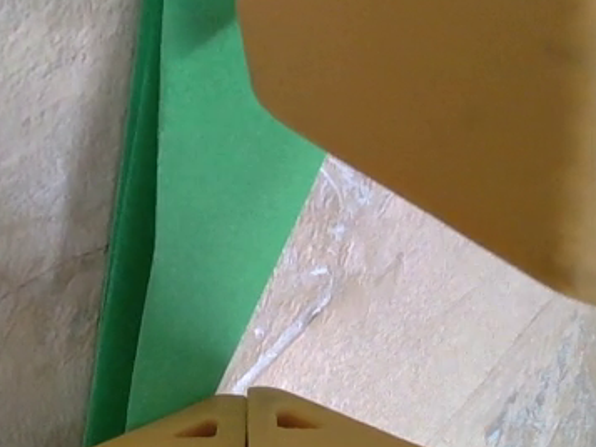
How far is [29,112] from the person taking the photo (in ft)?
0.227

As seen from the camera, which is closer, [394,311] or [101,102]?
[101,102]

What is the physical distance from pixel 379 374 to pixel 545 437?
0.346 ft

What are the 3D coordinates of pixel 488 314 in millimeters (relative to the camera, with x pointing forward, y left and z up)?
(165, -46, -22)

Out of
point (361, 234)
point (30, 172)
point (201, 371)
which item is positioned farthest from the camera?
point (361, 234)

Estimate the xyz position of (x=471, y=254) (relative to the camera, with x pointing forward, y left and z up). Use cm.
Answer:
(15.2, -3.9, -0.7)

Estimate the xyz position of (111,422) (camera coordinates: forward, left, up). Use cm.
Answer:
(8.5, 2.5, -2.6)

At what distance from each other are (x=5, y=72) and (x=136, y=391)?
1.70 inches

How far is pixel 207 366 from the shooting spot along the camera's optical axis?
0.092 m

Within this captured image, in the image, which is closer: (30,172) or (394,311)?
(30,172)

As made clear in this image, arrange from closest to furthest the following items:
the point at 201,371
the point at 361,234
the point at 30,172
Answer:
the point at 30,172 < the point at 201,371 < the point at 361,234

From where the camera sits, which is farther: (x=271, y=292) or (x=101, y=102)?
(x=271, y=292)

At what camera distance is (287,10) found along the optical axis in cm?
6.0

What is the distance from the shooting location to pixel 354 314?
12.4 centimetres

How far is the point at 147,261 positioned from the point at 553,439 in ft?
0.594

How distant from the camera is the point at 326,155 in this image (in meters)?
0.098

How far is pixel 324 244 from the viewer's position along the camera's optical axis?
0.113 meters

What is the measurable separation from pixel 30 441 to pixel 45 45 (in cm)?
4.8

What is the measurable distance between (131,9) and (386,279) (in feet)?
0.244

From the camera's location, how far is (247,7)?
2.52 inches

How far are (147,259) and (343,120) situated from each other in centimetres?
3.5

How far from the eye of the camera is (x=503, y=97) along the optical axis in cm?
4.7

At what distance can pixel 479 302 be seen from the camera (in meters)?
0.160
